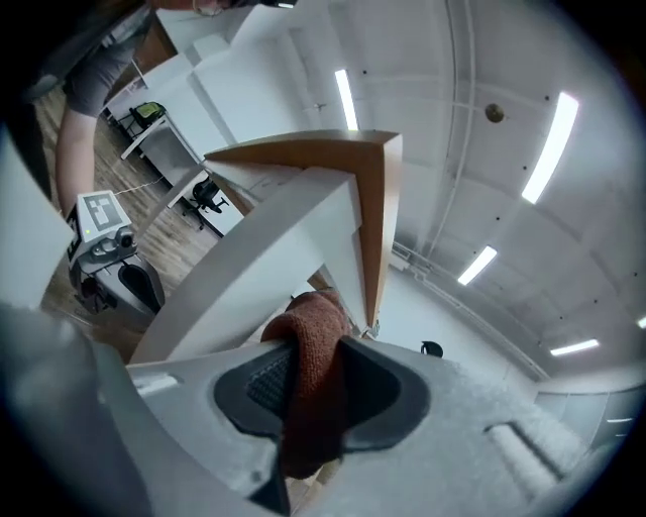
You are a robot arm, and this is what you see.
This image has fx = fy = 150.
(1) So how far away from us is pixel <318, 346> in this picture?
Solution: Along the camera's viewing axis, pixel <318, 346> is 0.087 m out.
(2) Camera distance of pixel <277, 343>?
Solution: Measured from the camera, pixel <277, 343> is 0.086 m away.
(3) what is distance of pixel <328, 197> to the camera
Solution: In camera coordinates, pixel <328, 197> has a depth of 0.091 m.
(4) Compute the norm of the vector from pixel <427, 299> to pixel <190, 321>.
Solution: Straight-line distance, pixel <427, 299> to pixel <190, 321>: 4.565 m.
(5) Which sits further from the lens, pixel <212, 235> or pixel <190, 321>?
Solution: Seen from the camera, of pixel <190, 321> and pixel <212, 235> the further one is pixel <212, 235>.
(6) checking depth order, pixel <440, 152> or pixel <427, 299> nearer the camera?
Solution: Between pixel <440, 152> and pixel <427, 299>, the one that comes first in depth is pixel <440, 152>.
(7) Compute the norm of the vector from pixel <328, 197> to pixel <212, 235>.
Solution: The direct distance between pixel <328, 197> and pixel <212, 235> works out to 3.174 m.
